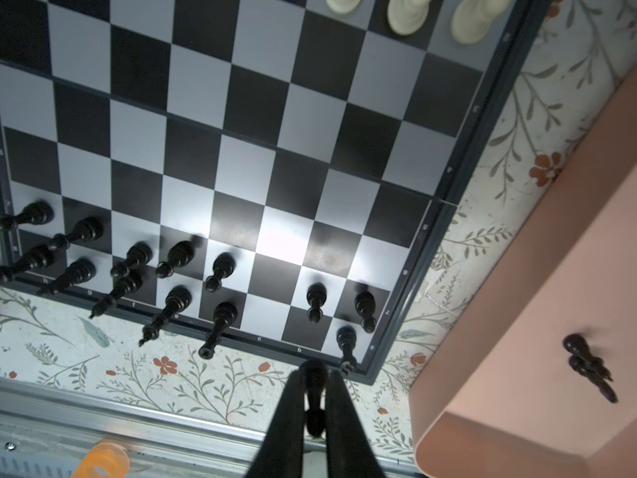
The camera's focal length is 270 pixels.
Compute the depth of the spot at pixel column 291, row 204 in camera coordinates. (in cm) Reply in plain English.
About 14.2cm.
From the camera, how far is the black chessman @ column 315, row 377? (in cm) Reply in plain English.
Close to 9.4cm.
What's the range from the camera to the spot at pixel column 397, row 314? (in cm) Reply in plain English.
It's about 16.3cm away.
Which is nearer to the camera, would you say: the spot at pixel column 294, row 49 or the spot at pixel column 599, row 273? Reply in plain English.
Looks like the spot at pixel column 294, row 49.
If you stretched a string from the spot at pixel column 294, row 49 straight to the black chessman @ column 315, row 377, how long would it be? (in cm) Reply in plain English.
12.6cm
Which one's further back, the spot at pixel column 389, row 289 or the spot at pixel column 143, row 137? Reply in plain English.
The more distant is the spot at pixel column 389, row 289.
What distance separates the spot at pixel column 620, row 253 from the camera? (in cm) Reply in plain English.
16.4cm or so.
